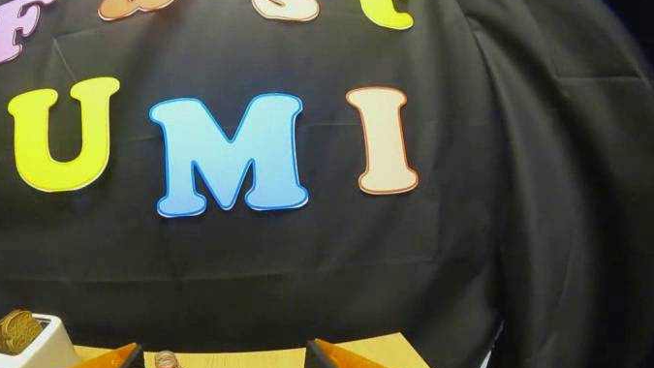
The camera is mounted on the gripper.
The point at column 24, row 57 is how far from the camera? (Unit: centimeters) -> 48.4 cm.
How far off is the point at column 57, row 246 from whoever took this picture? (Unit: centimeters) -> 53.4 cm.
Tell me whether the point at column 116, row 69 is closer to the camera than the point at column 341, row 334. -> Yes.
